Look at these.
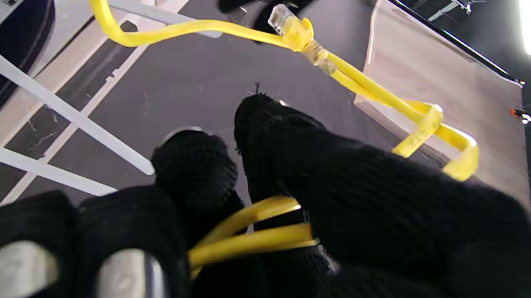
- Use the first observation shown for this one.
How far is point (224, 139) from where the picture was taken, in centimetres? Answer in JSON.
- {"result_cm": 58.4}
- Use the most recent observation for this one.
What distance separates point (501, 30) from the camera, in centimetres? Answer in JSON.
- {"result_cm": 337.9}
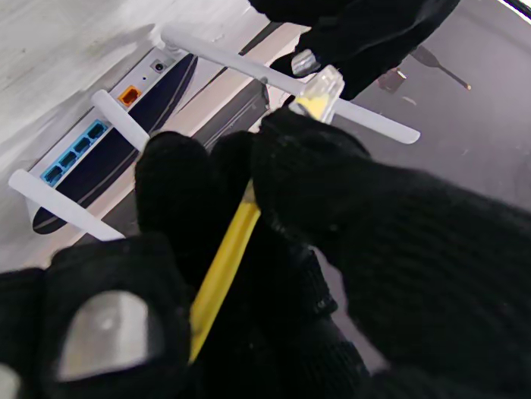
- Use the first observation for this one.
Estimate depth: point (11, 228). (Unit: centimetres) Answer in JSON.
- {"result_cm": 6.2}
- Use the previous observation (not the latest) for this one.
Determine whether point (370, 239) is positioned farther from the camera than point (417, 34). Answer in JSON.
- {"result": false}
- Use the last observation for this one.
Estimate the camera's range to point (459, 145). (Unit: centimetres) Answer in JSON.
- {"result_cm": 71.0}
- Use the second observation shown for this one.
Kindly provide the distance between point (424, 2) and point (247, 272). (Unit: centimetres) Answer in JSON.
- {"result_cm": 18.0}
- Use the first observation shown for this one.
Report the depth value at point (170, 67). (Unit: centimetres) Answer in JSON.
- {"result_cm": 58.2}
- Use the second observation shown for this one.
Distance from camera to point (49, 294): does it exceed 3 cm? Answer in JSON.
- {"result": true}
